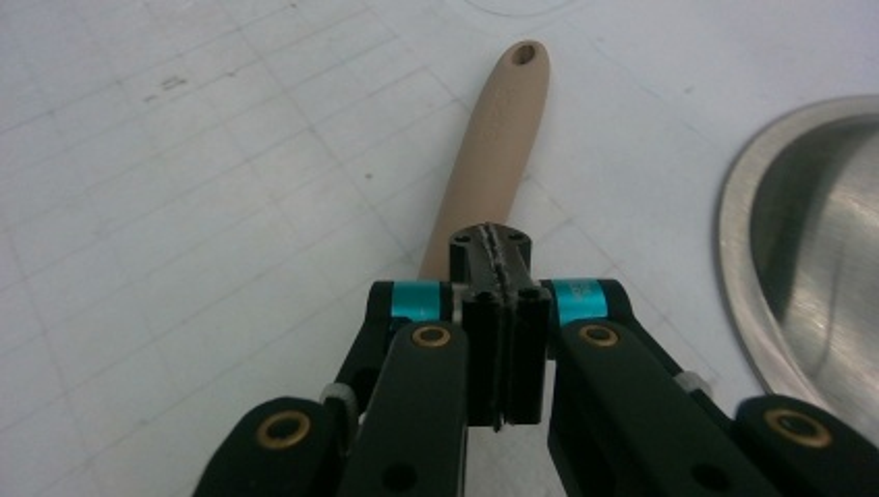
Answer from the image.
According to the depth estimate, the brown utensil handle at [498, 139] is 0.136m from the camera.
